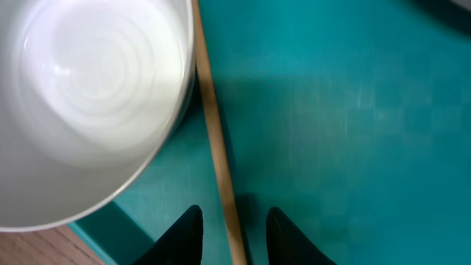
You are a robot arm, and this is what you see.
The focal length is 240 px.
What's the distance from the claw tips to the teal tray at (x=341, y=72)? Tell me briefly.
The teal tray at (x=341, y=72) sits 3.2 inches from the gripper's fingertips.
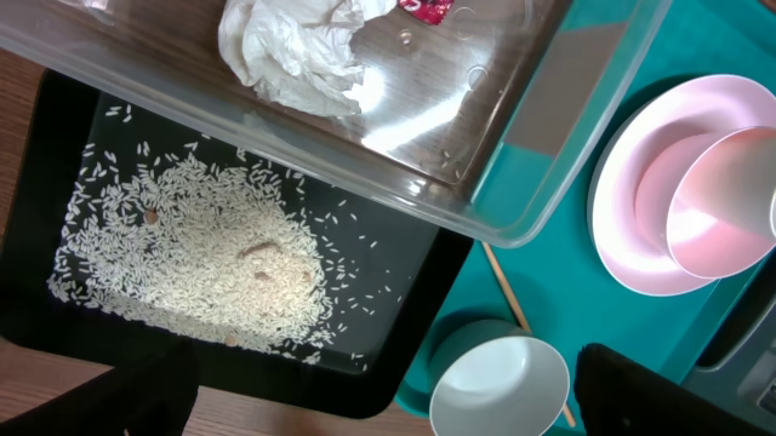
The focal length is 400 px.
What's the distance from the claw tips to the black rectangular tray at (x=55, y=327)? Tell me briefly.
The black rectangular tray at (x=55, y=327) sits 11.8 inches from the gripper's fingertips.
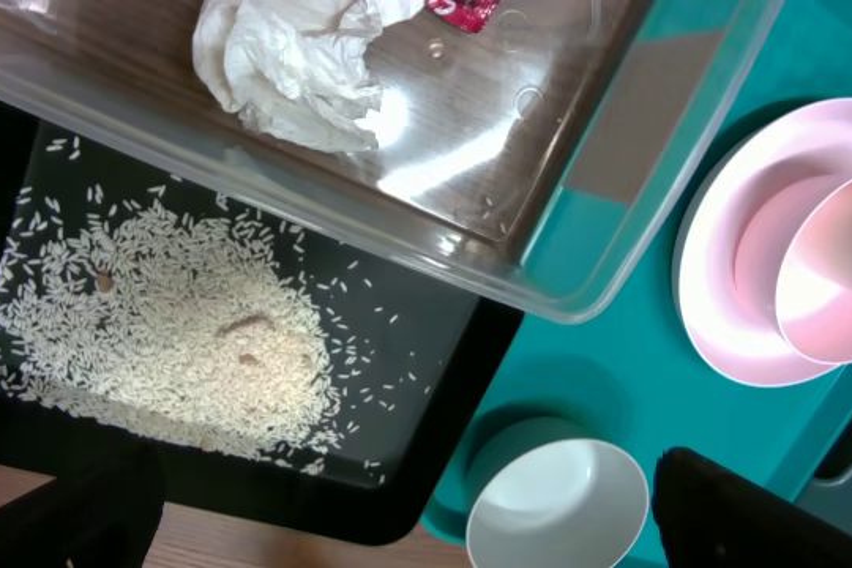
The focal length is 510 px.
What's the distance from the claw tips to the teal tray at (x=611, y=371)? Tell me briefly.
The teal tray at (x=611, y=371) sits 11.3 inches from the gripper's fingertips.
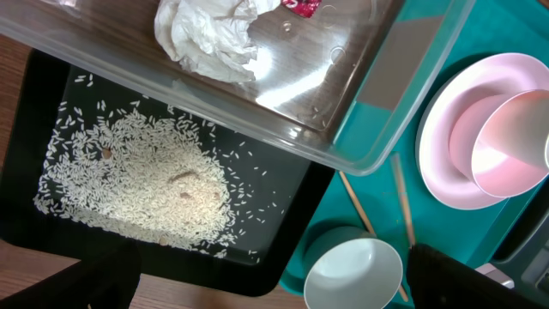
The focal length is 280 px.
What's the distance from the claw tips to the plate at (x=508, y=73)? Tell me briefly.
The plate at (x=508, y=73) sits 14.1 inches from the gripper's fingertips.
